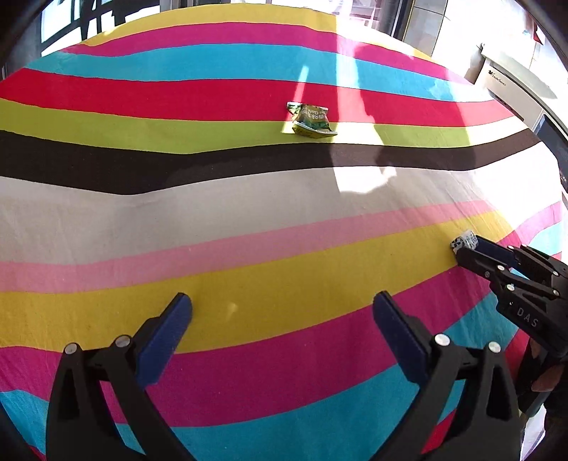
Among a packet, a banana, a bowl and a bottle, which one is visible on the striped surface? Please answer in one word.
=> Packet
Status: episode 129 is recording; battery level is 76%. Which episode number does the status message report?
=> Episode 129.
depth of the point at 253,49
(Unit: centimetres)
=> ~21.1 cm
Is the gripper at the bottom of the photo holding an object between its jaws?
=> No, it is empty.
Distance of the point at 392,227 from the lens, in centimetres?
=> ~16.9 cm
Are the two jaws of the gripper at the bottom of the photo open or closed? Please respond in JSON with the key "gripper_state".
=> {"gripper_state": "open"}
